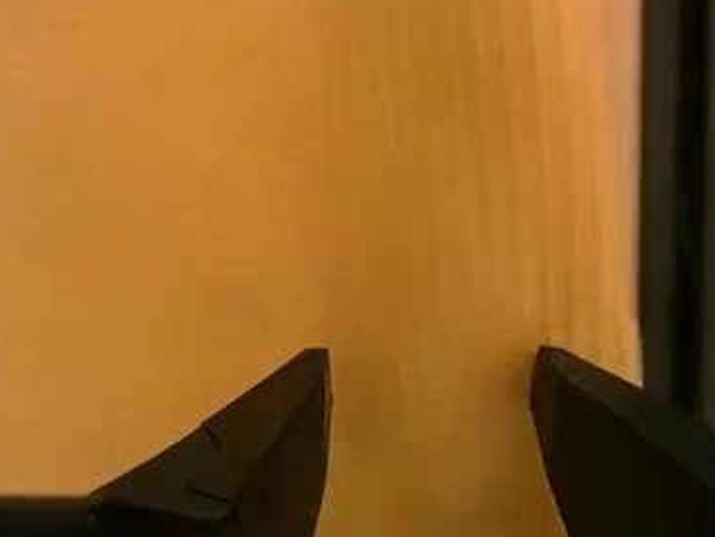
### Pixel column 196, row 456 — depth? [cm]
Approx. 6.7cm.

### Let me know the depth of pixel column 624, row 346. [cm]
Approx. 11.7cm.

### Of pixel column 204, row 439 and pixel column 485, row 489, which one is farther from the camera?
Pixel column 485, row 489.

